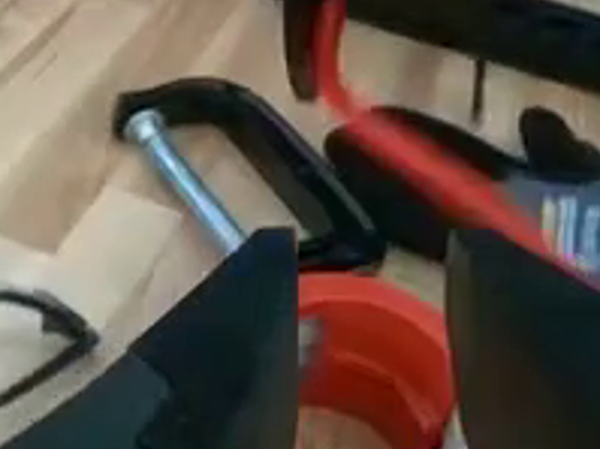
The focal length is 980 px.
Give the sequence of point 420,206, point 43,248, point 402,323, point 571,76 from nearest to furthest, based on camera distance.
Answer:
point 402,323
point 43,248
point 420,206
point 571,76

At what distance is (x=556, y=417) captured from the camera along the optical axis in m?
0.074

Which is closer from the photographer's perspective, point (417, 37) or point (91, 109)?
point (91, 109)

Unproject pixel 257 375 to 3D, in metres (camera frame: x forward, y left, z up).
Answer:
(0.073, 0.003, -0.011)

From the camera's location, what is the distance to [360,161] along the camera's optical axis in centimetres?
47.7

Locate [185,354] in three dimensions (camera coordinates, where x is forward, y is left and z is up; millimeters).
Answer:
(75, 9, -10)

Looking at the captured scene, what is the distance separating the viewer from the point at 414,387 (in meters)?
0.352

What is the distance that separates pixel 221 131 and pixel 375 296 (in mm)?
179

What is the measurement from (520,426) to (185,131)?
0.420m

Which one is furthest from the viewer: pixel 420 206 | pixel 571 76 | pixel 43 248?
pixel 571 76

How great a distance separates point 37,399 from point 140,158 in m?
0.148

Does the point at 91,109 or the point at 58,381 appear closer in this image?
the point at 58,381

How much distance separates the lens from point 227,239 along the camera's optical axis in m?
0.419

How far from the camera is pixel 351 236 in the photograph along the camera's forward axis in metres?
0.435

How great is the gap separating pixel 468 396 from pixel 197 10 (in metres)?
0.518

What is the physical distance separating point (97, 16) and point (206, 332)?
50.9 centimetres

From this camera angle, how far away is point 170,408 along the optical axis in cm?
6.7

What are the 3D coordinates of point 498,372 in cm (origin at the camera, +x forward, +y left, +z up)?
(8.6, -1.7, -1.2)

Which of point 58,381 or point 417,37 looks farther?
point 417,37

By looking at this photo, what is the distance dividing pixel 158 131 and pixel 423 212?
131mm

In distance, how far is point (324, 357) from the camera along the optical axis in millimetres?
358

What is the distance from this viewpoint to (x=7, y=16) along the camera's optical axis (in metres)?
0.539

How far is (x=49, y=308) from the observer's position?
1.241 ft
